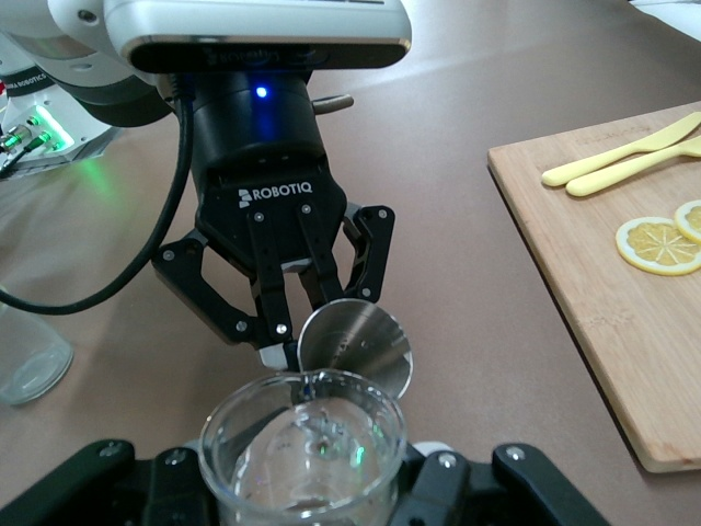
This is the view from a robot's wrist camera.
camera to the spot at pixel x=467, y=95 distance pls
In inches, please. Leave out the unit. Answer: 23.2
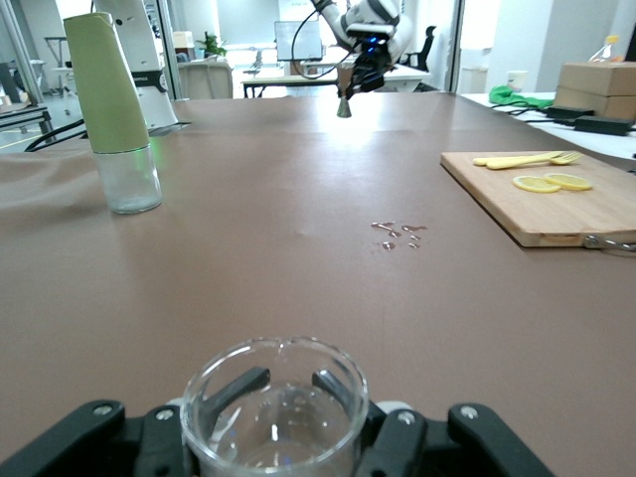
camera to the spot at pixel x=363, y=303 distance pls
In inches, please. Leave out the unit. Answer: 12.6
